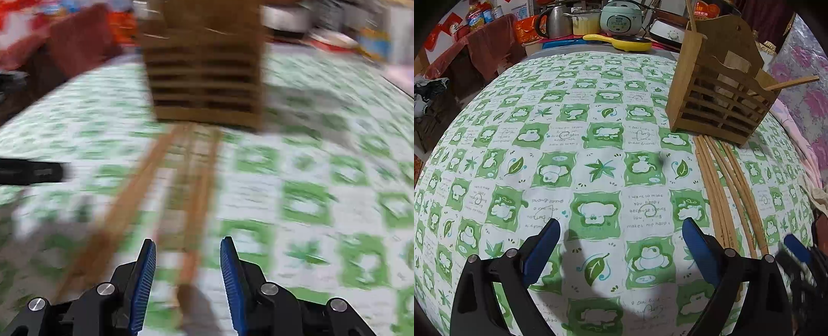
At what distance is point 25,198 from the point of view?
0.688 feet

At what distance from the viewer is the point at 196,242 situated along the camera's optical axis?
0.526 ft

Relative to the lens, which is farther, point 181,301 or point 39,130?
point 39,130

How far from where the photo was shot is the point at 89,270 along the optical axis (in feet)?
0.474

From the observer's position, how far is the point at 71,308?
2.42 inches

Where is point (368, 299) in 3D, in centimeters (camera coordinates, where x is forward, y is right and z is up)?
(10.7, 10.9, -8.2)

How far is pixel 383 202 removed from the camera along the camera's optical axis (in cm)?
16.4

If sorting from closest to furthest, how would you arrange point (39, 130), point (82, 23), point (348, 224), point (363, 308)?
point (363, 308), point (348, 224), point (39, 130), point (82, 23)

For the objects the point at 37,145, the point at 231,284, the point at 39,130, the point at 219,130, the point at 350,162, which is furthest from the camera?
the point at 39,130

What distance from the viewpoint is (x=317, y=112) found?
0.288m

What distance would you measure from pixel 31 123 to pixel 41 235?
1.171 feet

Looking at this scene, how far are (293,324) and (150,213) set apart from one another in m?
0.150

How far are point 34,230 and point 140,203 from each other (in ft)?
0.375

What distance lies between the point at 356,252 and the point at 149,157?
0.702 ft

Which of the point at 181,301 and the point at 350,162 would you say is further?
the point at 350,162

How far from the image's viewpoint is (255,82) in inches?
9.03

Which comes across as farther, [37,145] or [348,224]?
[37,145]

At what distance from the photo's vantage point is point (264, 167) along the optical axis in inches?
8.42

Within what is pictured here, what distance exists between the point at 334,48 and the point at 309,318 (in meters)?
0.637

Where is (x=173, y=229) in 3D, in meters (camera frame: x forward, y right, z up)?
(0.170, -0.025, -0.046)

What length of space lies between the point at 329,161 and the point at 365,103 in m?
0.199

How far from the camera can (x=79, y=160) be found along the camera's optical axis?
0.255 m

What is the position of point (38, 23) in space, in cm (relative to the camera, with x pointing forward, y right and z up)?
(113.6, -120.2, 111.4)
